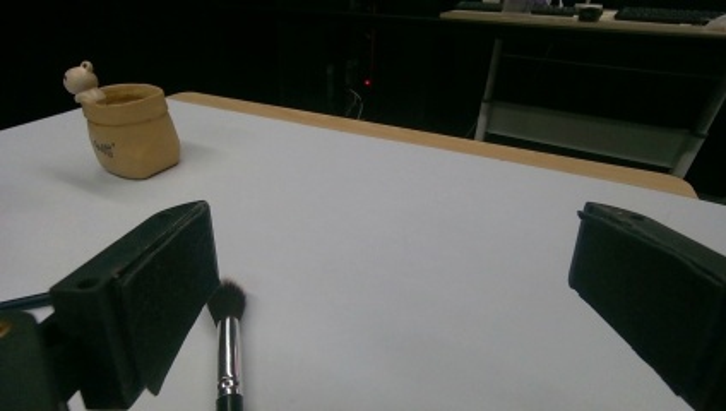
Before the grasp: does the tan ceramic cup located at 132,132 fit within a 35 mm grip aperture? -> nope
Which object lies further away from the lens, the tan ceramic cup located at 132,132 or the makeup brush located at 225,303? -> the tan ceramic cup
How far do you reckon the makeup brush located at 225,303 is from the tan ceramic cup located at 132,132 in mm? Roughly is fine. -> roughly 230 mm
